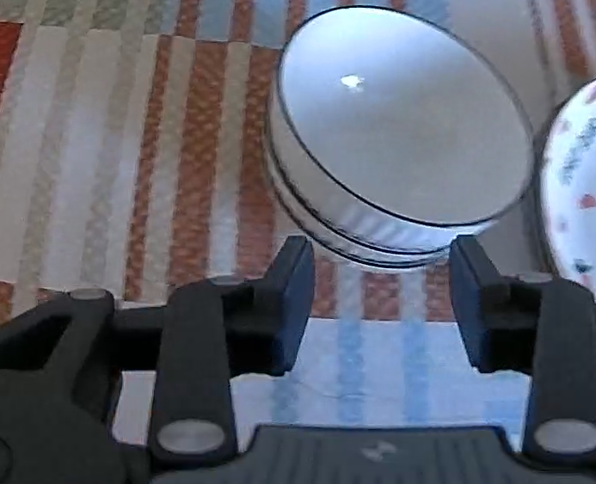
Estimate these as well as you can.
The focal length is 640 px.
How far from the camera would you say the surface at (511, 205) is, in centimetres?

about 26.1 cm

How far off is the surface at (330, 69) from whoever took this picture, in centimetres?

about 27.4 cm

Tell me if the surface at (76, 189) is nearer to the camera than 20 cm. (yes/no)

no

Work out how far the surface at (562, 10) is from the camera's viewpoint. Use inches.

about 16.6 in

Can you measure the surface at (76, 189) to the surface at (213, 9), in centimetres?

about 14.2 cm

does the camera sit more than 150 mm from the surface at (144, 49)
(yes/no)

yes

